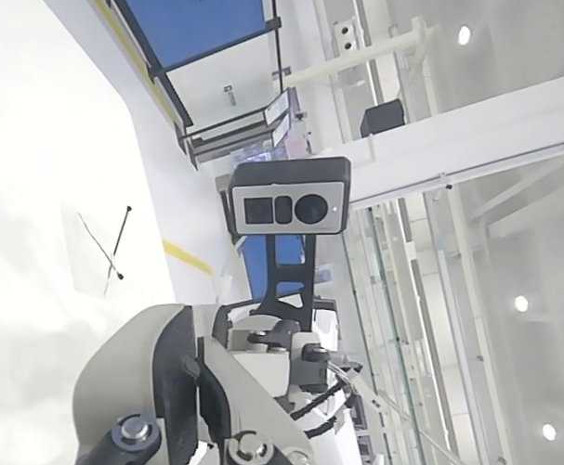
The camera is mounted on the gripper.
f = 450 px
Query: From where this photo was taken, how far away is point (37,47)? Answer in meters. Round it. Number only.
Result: 0.4
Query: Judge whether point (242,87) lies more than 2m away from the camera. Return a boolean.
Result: True
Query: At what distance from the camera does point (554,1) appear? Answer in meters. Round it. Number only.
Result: 3.4
